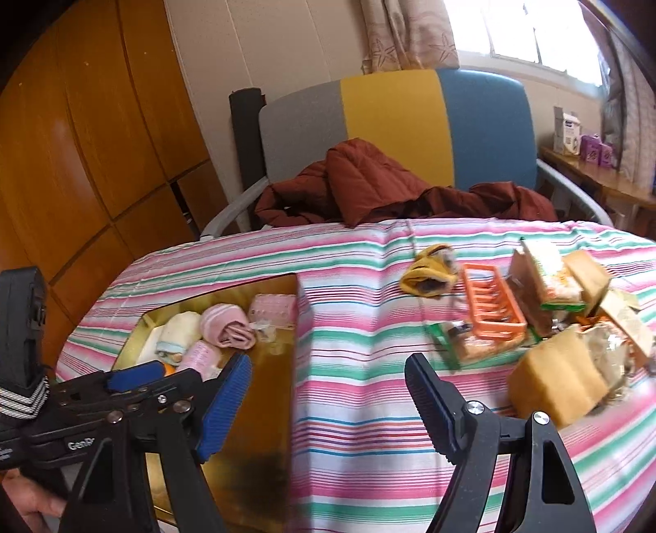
Relative to pixel (311,150), pixel (260,151) is further back by 13.7 cm.
The extra depth of pixel (458,186) over the striped cloth @ (349,394) is 56.2 cm.
The photo places pixel (249,408) at a depth of 22.2 cm.
In this image, the depth of pixel (189,127) is roughly 104.3 cm.
Between pixel (458,186) and the striped cloth @ (349,394), the distance is 86.8 cm.
As the crow flies, pixel (295,493) to pixel (204,313) is 23.5 cm.
Comparing how far pixel (204,313) and pixel (295,493) are from the camera, the farther is pixel (204,313).
